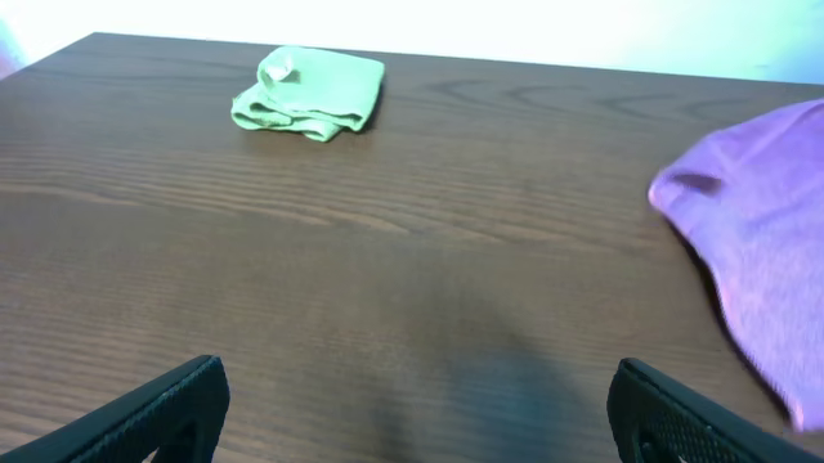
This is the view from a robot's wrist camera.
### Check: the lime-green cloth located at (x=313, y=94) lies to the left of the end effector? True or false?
True

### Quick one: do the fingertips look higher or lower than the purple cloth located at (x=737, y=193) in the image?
Lower

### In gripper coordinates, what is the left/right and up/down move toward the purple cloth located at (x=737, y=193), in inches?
10 in to the right, 2 in down

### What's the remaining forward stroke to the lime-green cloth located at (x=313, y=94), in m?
0.37 m

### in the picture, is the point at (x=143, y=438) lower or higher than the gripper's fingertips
Lower

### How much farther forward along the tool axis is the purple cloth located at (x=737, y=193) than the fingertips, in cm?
25 cm

